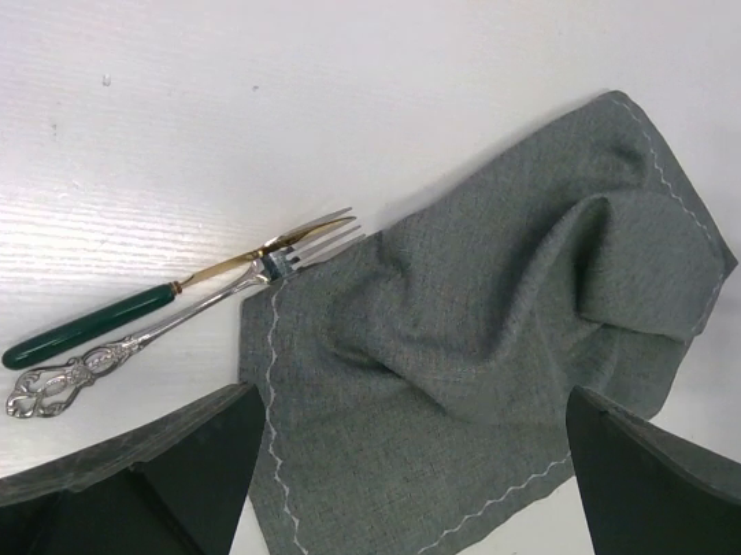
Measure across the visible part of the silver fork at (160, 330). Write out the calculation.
Real size: about 21.3 cm
Edges: (6, 412), (360, 226)
Size in the image = sqrt((360 - 6)^2 + (412 - 226)^2) = 400 px
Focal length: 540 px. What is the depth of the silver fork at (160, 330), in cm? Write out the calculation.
Depth = focal length * real size / size in the image = 540 * 21.3 / 400 = 28.8 cm
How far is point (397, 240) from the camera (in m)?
0.332
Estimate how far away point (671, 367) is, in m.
0.494
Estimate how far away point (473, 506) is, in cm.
40.6
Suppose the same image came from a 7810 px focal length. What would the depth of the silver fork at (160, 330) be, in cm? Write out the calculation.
Depth = focal length * real size / size in the image = 7810 * 21.3 / 400 = 415.9 cm
